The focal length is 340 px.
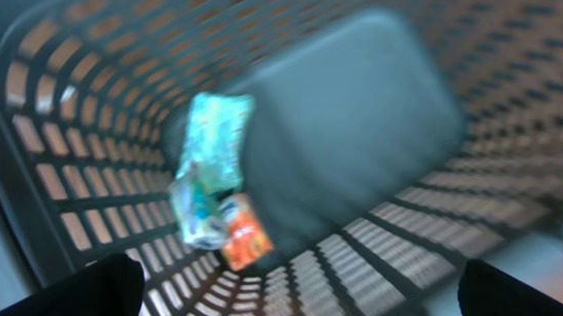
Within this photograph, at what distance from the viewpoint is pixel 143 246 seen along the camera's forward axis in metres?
0.273

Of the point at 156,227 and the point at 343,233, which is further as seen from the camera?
the point at 343,233

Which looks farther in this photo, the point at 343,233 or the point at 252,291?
the point at 343,233

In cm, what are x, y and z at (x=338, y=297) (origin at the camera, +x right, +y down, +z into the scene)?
(4.1, 10.0, 23.9)

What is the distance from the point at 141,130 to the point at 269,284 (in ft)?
0.706

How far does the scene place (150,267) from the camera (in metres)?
0.266

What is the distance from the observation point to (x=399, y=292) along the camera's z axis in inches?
7.93

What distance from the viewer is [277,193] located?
1.370 feet

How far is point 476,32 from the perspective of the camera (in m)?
0.336

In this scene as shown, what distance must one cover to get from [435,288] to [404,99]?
297 millimetres

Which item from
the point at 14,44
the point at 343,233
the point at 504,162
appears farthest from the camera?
the point at 343,233

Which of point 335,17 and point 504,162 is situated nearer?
point 504,162

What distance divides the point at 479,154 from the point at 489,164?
4.9 centimetres

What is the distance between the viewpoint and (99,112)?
30.2 cm

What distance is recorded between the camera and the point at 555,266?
0.166 m

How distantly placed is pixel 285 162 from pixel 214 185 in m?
0.091

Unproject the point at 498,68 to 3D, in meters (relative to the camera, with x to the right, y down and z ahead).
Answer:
(0.226, -0.093, 0.335)

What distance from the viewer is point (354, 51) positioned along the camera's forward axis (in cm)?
43.6

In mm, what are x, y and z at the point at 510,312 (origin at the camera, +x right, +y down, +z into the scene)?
(51, 34, 72)

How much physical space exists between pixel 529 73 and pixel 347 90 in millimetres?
196

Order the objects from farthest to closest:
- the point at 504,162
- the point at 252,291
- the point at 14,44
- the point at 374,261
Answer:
the point at 252,291
the point at 504,162
the point at 374,261
the point at 14,44

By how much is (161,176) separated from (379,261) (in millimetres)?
249

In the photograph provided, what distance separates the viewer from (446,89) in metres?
0.420
